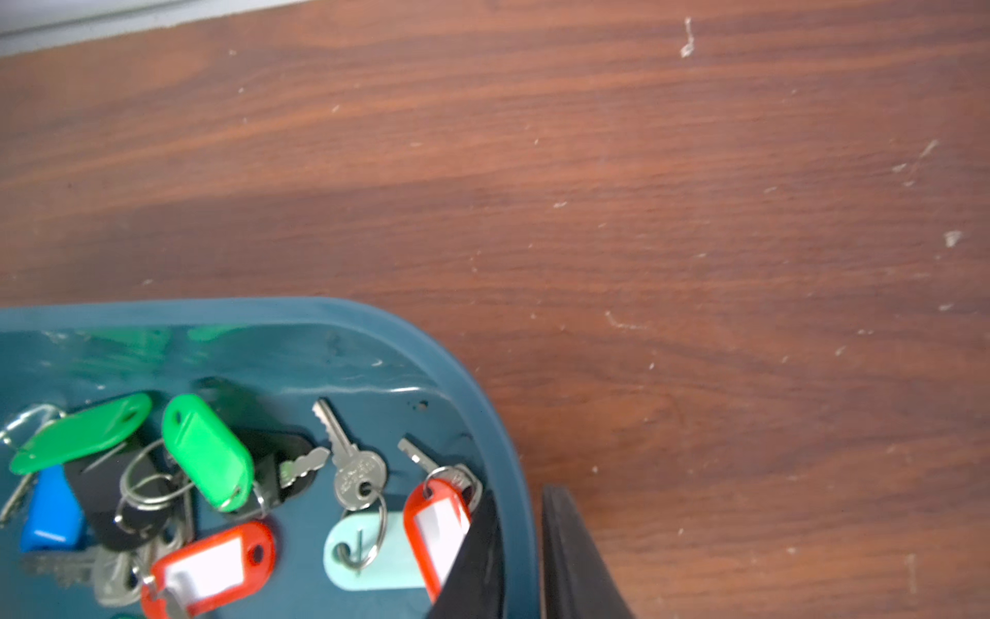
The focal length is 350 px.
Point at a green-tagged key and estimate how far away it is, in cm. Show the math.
Position in the image: (204, 445)
Opposite edges: (169, 402), (246, 499)
Apparent size = sqrt((246 - 169)^2 + (499 - 402)^2) = 124 px
Actual size: about 4.2 cm
Distance = focal length * actual size / apparent size = 350 * 4.2 / 124 = 11.9 cm
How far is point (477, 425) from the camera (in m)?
0.078
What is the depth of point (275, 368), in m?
0.121
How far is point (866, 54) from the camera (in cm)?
15.7
